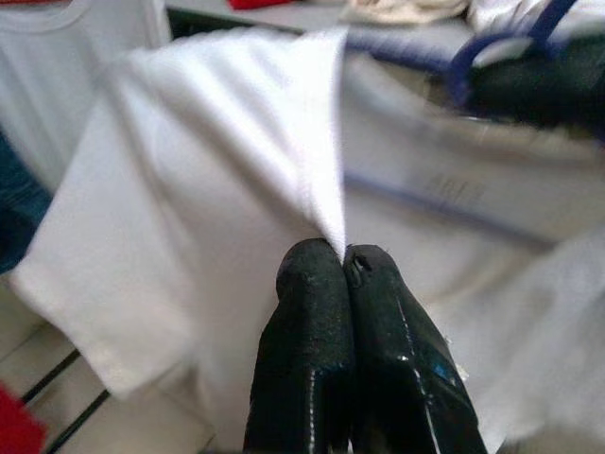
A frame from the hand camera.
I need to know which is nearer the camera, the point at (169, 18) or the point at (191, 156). the point at (191, 156)
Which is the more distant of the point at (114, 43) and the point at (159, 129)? the point at (114, 43)
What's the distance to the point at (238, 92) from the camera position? 133 mm
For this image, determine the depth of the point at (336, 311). 66 mm
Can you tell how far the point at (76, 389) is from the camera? 874 mm
